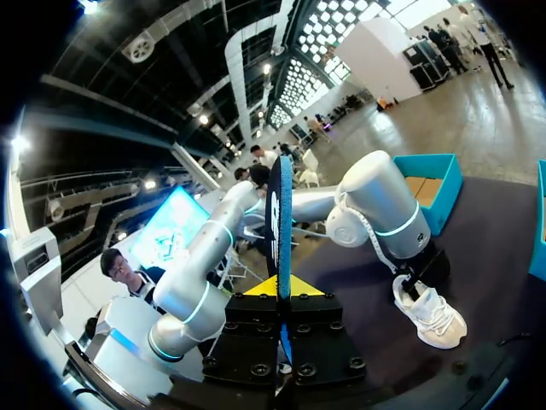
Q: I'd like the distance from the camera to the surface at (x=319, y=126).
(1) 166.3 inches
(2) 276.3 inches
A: 2
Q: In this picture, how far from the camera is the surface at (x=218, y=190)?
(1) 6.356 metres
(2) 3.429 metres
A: 1
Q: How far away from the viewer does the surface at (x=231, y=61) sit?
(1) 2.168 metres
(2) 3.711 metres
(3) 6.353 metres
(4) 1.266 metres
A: 2
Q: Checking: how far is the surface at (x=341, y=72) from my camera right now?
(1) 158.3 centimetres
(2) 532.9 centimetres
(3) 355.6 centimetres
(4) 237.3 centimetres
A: 2
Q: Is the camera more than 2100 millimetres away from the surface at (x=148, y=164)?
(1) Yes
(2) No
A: 1
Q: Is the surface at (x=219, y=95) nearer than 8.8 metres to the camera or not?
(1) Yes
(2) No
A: 1
